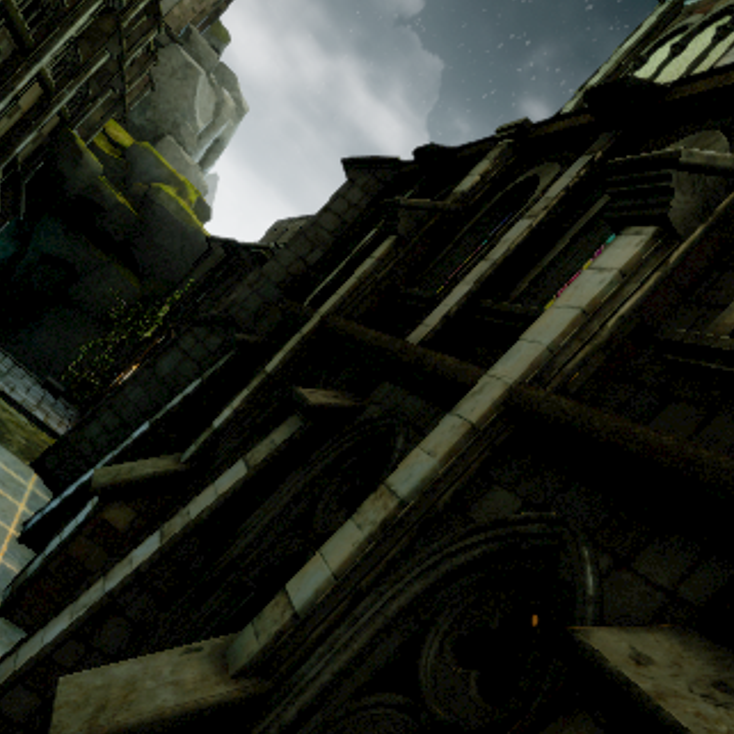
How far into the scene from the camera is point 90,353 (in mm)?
35118

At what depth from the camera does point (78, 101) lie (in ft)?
101

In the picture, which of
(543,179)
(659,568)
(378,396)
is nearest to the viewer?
(659,568)

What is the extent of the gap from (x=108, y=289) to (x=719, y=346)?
35649 millimetres

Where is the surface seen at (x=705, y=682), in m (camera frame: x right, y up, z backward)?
(1.14, -1.07, -2.38)

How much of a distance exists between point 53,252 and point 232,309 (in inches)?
1019

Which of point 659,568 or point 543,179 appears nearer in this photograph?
point 659,568

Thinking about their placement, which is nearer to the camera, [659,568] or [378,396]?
[659,568]

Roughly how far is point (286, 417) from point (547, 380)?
131 inches

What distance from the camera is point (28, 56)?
19.7 meters

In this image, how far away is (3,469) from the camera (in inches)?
502

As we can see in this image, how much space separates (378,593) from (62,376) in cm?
3307

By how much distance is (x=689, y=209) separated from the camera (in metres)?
4.79

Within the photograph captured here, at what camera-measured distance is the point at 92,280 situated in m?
36.4

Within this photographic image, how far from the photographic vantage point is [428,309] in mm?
7587

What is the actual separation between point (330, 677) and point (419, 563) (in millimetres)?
866

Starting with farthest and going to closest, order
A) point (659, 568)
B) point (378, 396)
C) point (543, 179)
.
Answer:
point (543, 179)
point (378, 396)
point (659, 568)

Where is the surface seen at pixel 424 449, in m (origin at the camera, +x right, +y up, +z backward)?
(0.38, -0.58, -4.92)

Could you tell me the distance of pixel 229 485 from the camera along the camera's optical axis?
6.82m

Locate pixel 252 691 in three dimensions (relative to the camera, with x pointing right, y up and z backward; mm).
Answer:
(-720, -2044, -4345)

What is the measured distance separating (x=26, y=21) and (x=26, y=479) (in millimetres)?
11684

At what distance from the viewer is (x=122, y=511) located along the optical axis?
8.97 metres
